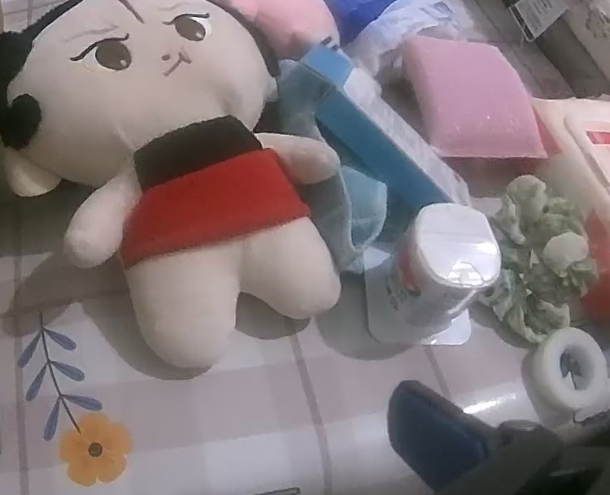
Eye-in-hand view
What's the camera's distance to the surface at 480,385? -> about 304 millimetres
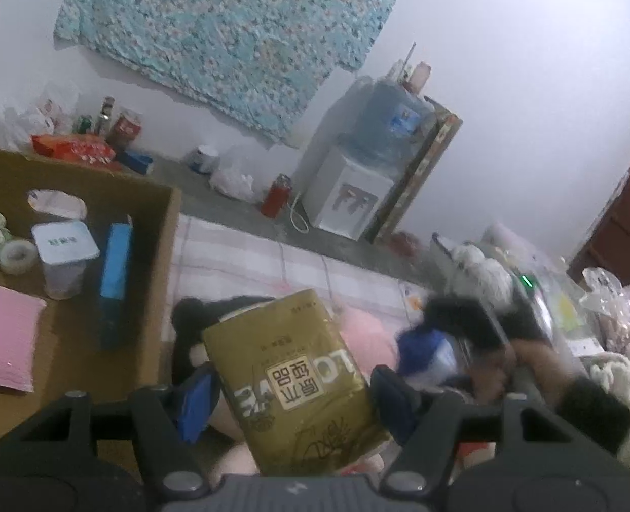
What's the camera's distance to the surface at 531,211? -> about 2223 millimetres
